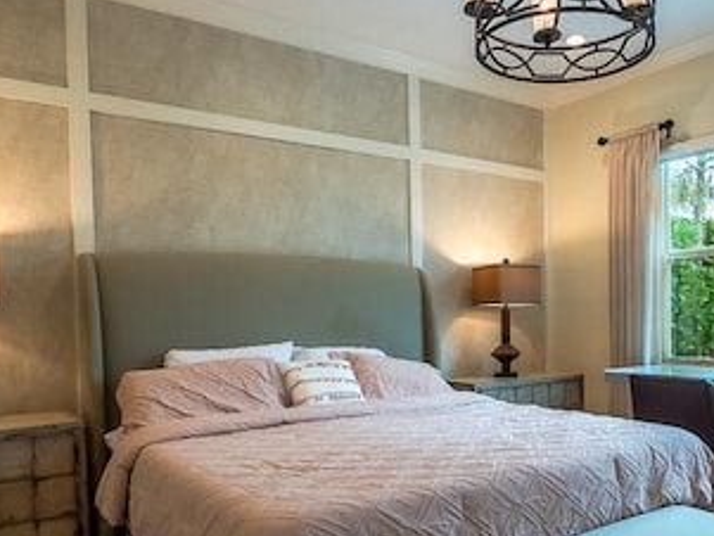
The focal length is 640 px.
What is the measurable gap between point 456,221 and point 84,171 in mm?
2295

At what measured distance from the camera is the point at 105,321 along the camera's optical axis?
3369mm

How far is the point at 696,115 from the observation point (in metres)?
3.91

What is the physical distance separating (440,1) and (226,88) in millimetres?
1284

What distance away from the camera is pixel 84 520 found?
2.97m

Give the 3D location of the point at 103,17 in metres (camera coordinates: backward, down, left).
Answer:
(-3.69, -1.22, 1.21)

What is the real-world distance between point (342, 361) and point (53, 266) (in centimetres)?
145

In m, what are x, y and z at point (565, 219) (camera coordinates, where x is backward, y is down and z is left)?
(-4.87, -0.37, -1.66)

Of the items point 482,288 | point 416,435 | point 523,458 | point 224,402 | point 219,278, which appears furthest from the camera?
point 482,288

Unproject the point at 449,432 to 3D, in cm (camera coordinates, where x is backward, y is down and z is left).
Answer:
(-245, 66, -38)

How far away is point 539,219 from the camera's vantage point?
4991mm

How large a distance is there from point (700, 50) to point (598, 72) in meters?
2.23

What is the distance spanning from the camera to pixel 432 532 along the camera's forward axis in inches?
65.4

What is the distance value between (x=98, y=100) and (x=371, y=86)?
1592 millimetres

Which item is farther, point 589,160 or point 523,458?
point 589,160

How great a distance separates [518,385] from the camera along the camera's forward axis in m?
4.03

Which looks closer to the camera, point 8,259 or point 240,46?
point 8,259

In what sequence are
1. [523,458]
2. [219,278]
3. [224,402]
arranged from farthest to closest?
[219,278] > [224,402] > [523,458]

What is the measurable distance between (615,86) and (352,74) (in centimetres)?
188

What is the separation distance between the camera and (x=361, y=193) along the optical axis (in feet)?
13.9

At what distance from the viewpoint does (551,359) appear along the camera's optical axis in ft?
16.2

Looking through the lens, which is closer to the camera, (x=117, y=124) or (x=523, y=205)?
(x=117, y=124)

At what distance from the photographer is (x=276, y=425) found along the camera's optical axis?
2.80 meters
